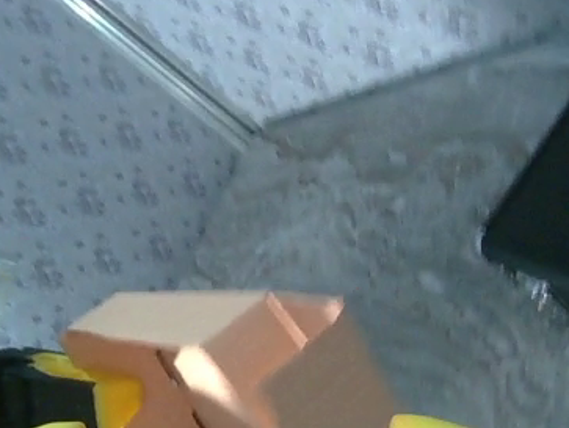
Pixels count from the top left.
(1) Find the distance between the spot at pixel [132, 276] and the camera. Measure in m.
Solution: 0.877
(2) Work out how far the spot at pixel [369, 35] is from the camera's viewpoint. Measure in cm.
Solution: 72.4
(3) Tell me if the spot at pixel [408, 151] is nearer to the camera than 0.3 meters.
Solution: No
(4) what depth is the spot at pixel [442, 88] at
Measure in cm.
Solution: 68.0
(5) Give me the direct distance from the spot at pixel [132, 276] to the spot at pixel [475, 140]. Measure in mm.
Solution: 516
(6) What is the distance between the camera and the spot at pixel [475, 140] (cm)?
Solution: 59.5
